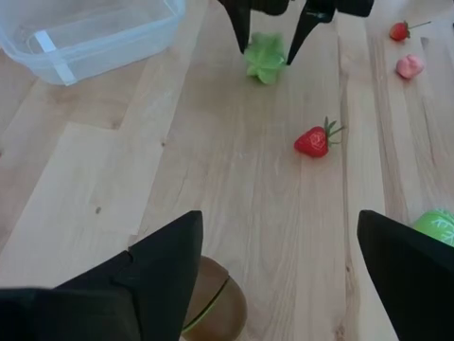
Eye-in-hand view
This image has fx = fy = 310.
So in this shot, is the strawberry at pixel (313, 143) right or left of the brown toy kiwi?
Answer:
Right.
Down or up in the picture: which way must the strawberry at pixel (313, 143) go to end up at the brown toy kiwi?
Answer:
Down.
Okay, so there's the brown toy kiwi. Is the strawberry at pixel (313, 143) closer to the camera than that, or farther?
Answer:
Farther.
